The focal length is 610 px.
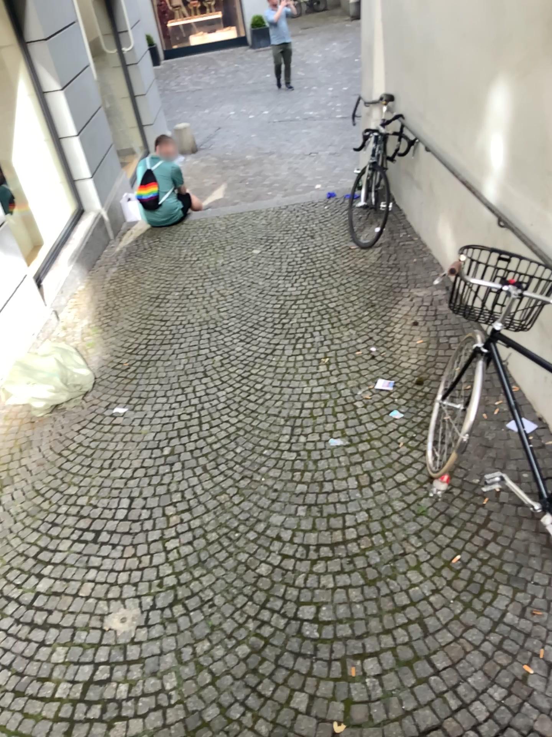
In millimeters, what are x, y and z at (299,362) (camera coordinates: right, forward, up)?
(155, 3865, -14)

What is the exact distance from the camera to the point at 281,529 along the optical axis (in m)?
2.72

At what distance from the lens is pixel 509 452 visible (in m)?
2.88

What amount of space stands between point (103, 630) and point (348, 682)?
98 centimetres

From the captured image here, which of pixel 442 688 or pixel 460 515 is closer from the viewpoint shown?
pixel 442 688

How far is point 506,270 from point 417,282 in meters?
1.45

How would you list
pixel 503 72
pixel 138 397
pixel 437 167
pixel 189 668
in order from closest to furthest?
pixel 189 668, pixel 503 72, pixel 138 397, pixel 437 167

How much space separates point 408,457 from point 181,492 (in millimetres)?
1132

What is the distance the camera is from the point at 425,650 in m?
2.15

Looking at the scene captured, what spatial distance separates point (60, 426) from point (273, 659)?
2.00m

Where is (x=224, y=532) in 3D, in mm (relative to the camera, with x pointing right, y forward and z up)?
(-228, 2750, -778)

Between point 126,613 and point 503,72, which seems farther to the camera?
point 503,72

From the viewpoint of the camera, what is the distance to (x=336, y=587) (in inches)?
95.4

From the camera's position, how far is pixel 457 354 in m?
3.61

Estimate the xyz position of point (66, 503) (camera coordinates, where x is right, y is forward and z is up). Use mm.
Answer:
(-1042, 3035, -715)

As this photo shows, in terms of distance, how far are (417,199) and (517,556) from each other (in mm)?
3220

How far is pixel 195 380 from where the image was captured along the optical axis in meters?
3.85

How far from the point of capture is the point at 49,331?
4.50 meters

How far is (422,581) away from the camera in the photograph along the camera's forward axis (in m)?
2.37

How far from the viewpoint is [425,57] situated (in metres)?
4.15

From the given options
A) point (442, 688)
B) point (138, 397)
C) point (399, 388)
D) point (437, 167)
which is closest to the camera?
point (442, 688)

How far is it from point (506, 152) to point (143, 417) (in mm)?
2384

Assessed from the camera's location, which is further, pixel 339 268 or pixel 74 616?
pixel 339 268
